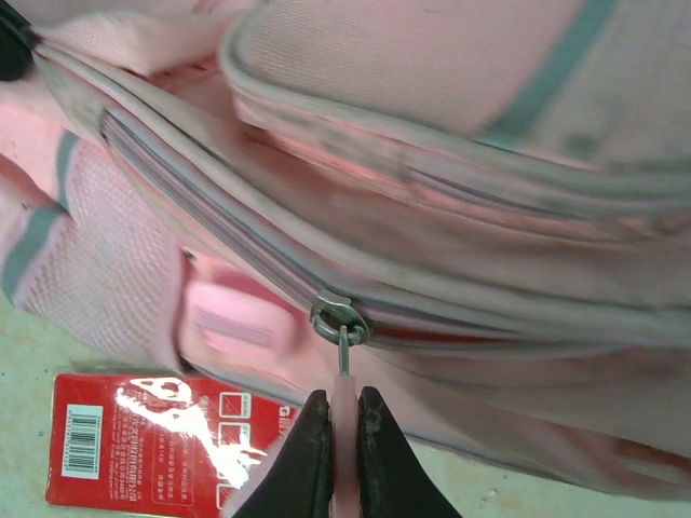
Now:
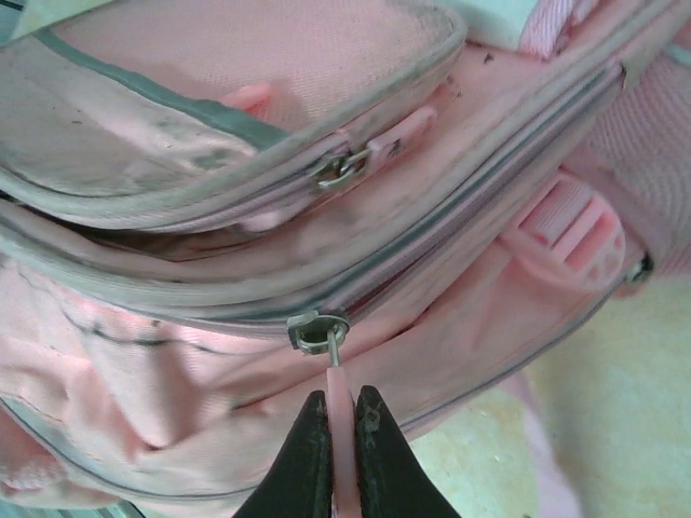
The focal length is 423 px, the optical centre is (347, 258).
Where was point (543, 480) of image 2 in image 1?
out of view
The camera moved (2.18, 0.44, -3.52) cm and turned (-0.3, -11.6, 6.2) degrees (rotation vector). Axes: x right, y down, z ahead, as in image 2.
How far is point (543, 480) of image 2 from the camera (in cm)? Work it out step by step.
Same point in image 1: out of view, so can't triangulate
Depth by eye: about 21.9 cm
